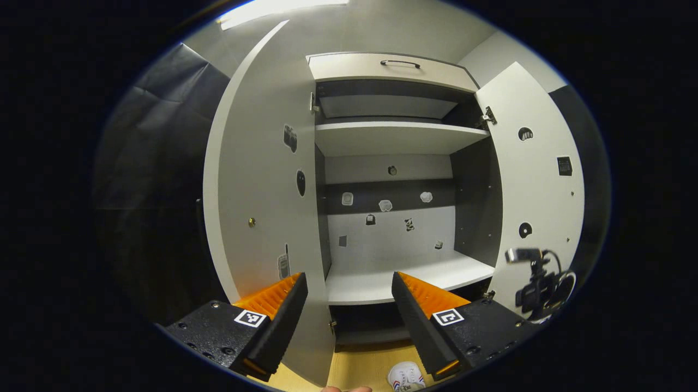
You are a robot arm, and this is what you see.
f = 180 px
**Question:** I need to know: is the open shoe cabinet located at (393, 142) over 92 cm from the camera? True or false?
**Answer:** False.

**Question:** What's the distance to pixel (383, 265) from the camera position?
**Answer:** 55.0 cm.

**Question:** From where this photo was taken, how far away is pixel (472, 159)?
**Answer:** 44.6 cm.

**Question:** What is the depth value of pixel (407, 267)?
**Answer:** 51.1 cm.

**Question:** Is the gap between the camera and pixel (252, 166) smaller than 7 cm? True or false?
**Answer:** False.

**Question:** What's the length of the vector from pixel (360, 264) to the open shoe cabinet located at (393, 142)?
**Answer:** 47.3 cm.

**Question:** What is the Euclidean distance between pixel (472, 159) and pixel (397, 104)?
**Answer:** 32.4 cm.

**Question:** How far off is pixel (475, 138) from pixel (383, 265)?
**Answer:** 55.2 cm.

